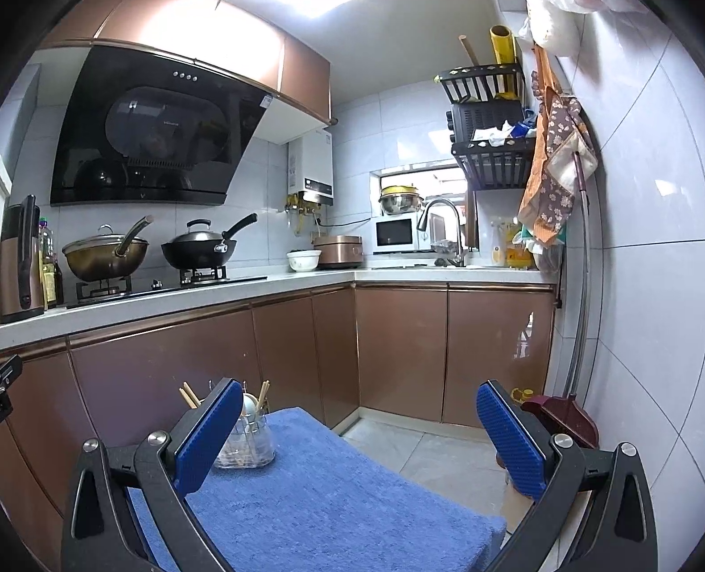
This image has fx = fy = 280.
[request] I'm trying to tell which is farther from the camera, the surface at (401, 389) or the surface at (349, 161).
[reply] the surface at (349, 161)
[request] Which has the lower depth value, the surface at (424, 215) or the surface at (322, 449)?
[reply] the surface at (322, 449)
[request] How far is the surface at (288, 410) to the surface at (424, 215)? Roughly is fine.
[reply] 1.1 m
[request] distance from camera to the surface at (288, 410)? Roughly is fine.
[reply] 0.7 m
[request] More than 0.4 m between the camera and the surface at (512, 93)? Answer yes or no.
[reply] yes
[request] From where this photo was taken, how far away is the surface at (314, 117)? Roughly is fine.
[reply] 1.3 m
